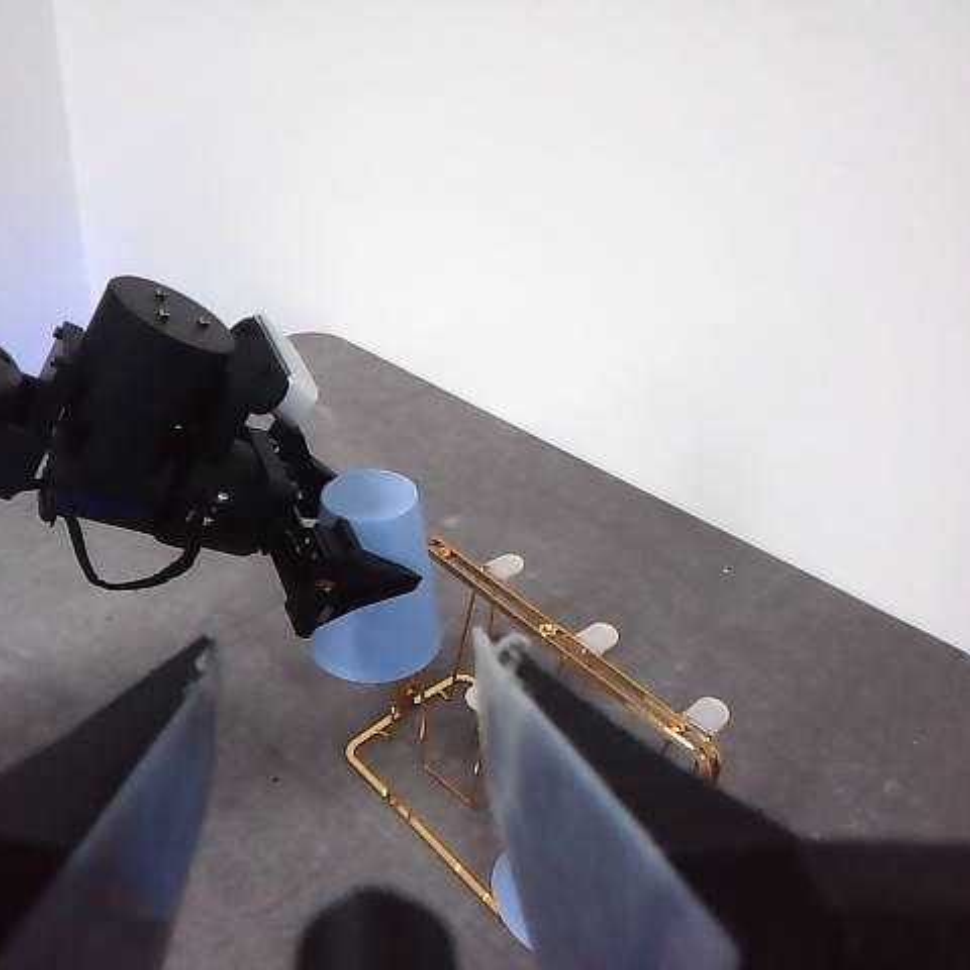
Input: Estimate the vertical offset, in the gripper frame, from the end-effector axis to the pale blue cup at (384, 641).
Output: 18.9 cm down.
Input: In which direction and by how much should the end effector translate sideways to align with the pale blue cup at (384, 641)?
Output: 1.3 cm to the right.
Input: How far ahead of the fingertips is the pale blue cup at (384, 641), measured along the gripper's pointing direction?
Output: 31.7 cm.
